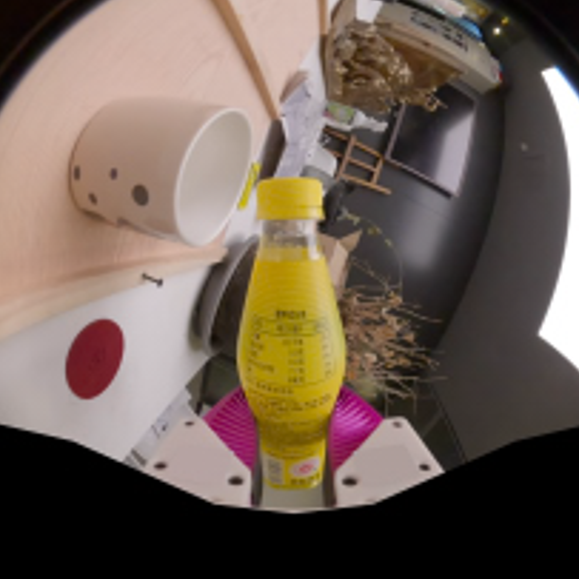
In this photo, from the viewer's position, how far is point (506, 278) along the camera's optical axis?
5.550 ft

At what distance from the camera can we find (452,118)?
70.22 inches

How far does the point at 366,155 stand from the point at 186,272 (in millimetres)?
2467

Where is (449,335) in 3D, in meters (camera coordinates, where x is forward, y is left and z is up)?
(2.439, -1.855, -0.536)

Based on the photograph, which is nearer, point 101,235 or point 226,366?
point 101,235

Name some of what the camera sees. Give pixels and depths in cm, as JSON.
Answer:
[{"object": "yellow screw cap", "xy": [289, 195], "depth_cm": 9.7}, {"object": "white mug", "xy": [158, 175], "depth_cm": 8.6}, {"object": "small bottle", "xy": [292, 326], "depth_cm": 9.7}]

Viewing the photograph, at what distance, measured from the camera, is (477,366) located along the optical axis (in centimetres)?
173.6

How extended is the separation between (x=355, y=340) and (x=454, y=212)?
252.3 centimetres

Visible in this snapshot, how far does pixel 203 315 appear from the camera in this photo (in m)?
0.414

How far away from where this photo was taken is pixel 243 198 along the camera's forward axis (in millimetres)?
426

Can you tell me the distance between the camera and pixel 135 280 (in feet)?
0.636

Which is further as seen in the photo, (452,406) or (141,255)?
(452,406)

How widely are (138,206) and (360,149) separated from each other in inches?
103.02

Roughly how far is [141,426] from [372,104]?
1.167 meters

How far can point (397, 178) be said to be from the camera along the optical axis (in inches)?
86.97

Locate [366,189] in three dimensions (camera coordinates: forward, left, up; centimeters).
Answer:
(229.4, -77.4, 100.7)

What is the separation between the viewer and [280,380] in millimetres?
99

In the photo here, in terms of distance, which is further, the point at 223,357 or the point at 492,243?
the point at 223,357
